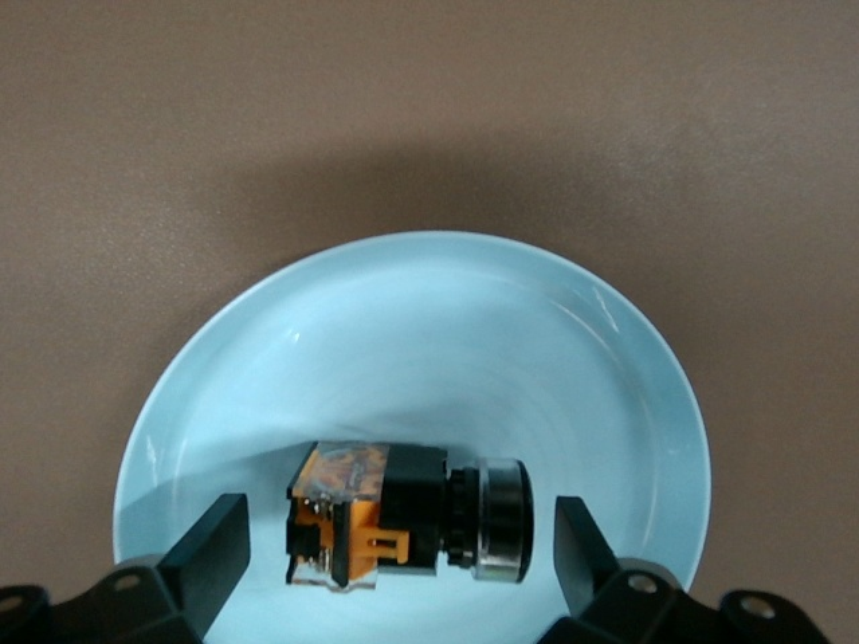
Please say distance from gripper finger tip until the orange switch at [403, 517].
1.1 in.

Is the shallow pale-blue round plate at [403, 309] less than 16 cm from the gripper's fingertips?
Yes.

